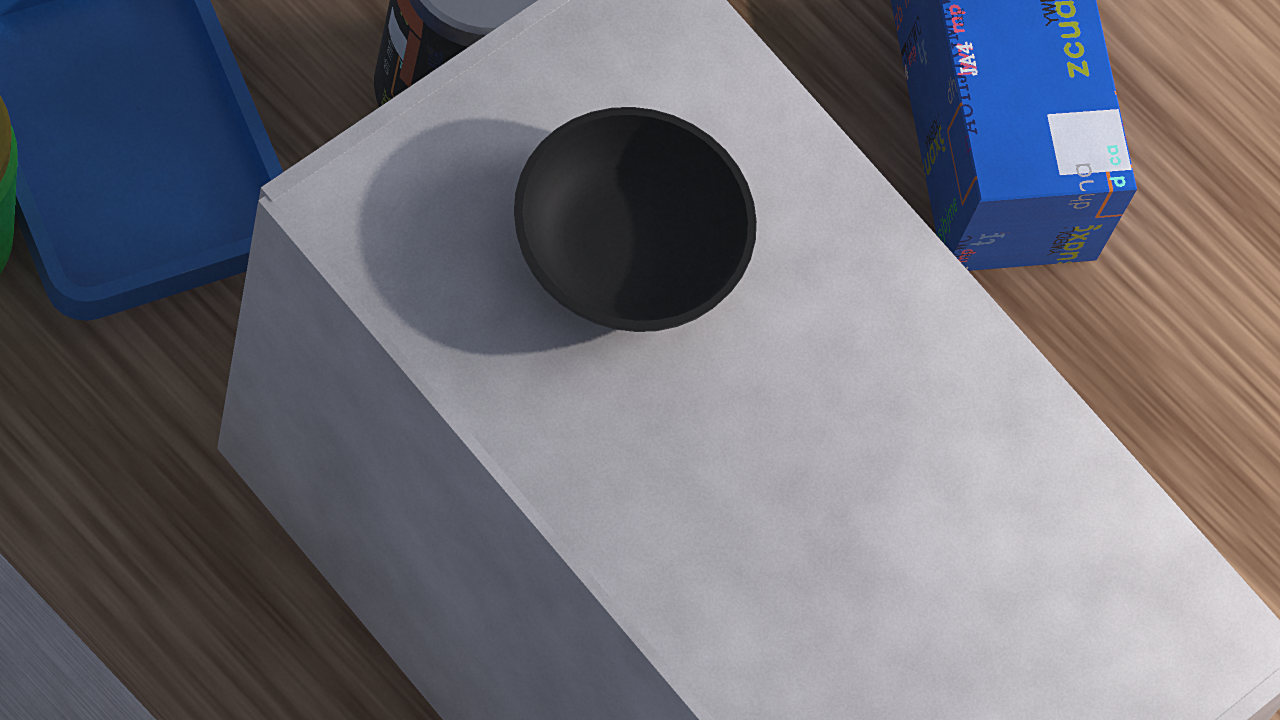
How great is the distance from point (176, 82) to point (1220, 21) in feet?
1.417

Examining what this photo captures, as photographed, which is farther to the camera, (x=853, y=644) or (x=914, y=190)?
(x=914, y=190)

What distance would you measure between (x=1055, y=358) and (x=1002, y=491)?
10.88 inches

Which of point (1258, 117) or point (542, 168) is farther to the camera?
point (1258, 117)

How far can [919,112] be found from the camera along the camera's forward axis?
1806mm

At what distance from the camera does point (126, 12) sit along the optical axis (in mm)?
1780

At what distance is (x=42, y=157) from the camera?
5.738ft

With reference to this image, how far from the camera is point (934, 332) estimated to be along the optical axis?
153.4cm

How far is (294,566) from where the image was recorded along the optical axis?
5.578 ft

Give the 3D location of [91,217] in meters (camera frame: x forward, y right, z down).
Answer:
(1.742, -0.212, -0.055)

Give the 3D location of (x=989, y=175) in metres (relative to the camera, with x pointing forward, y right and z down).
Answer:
(1.735, 0.135, -0.071)

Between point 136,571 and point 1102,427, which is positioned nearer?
point 1102,427

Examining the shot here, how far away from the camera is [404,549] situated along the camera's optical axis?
5.266 feet

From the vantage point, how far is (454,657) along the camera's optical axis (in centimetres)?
163.1

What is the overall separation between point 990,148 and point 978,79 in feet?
0.098

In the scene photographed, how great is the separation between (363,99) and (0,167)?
0.188 meters

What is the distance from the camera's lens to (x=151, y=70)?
5.811 ft
